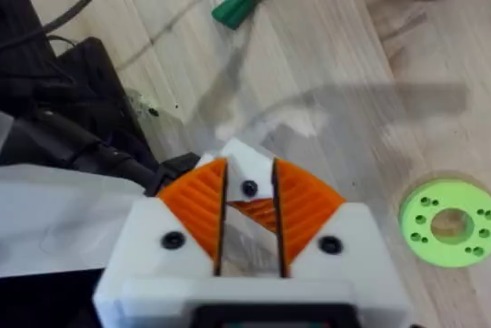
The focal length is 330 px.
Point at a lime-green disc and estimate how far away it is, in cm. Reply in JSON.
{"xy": [442, 197], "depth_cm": 32.5}
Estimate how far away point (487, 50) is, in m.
0.313
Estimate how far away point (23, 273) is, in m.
0.173
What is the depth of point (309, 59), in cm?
35.4
